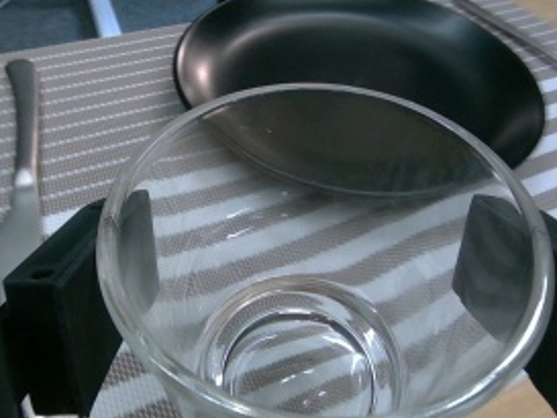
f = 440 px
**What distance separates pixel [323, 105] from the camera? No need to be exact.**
about 4 inches

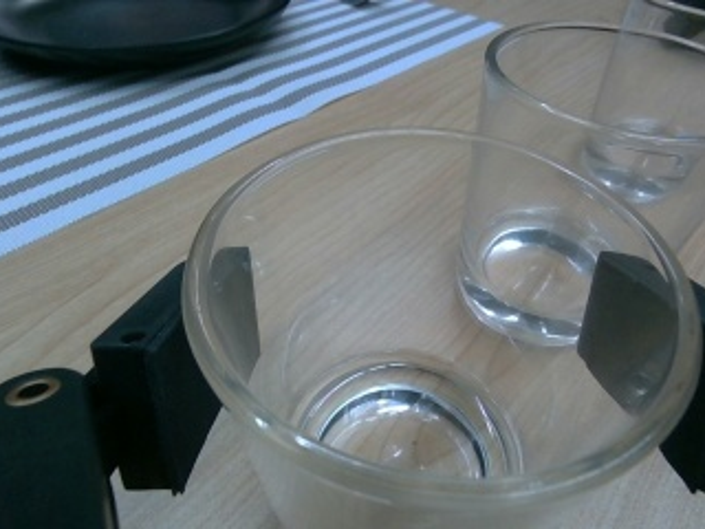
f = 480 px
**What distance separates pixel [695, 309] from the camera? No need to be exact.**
about 3 inches

